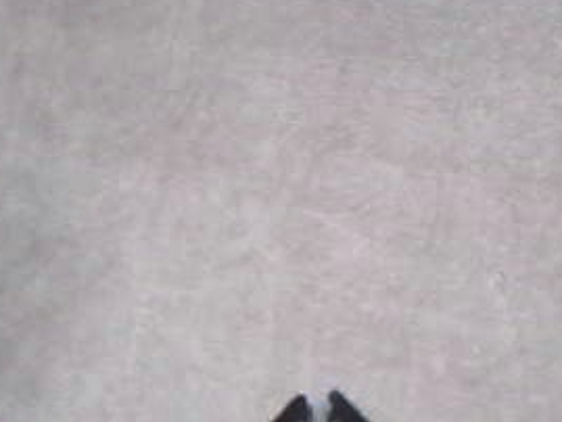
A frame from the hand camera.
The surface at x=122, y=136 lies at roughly 0.403m from the camera.
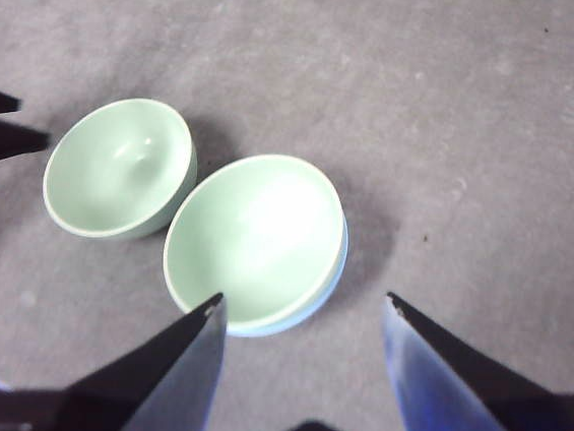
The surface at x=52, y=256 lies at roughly 0.443m from the camera.
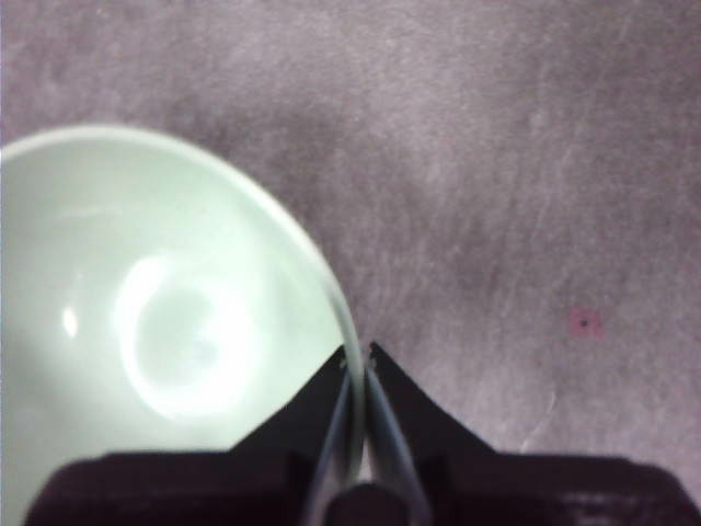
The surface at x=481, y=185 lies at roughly 0.170m from the camera.
